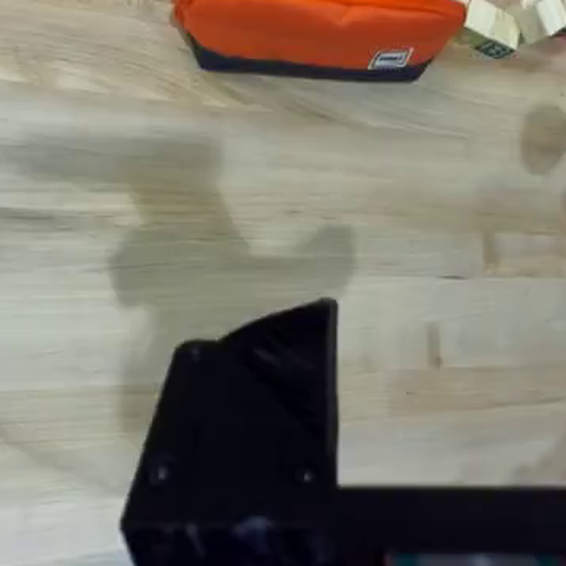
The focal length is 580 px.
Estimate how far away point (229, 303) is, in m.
0.494
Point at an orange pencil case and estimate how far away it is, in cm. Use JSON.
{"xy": [354, 37], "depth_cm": 44.2}
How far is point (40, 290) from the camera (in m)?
0.440
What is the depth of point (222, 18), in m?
0.413
